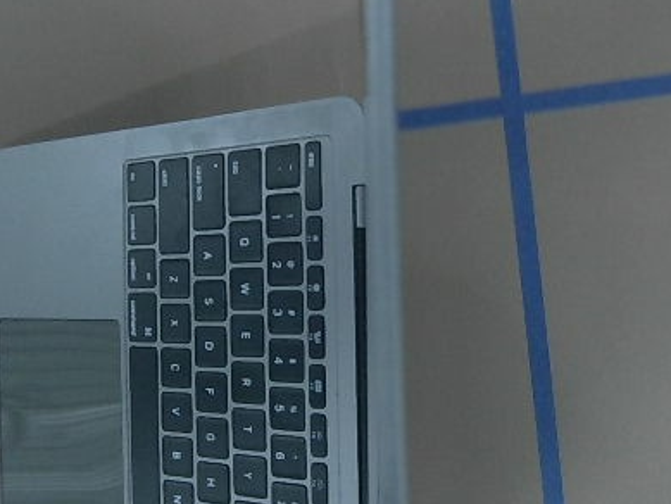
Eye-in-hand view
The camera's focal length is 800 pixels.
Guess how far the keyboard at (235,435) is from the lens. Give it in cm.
30.0 centimeters, roughly.

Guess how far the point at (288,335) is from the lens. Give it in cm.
29.0 centimeters, roughly.

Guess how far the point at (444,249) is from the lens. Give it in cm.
39.9 centimeters, roughly.

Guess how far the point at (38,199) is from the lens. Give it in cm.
37.0 centimeters, roughly.

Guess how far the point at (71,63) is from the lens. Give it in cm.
40.5 centimeters, roughly.

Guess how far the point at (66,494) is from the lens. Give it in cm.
35.0 centimeters, roughly.

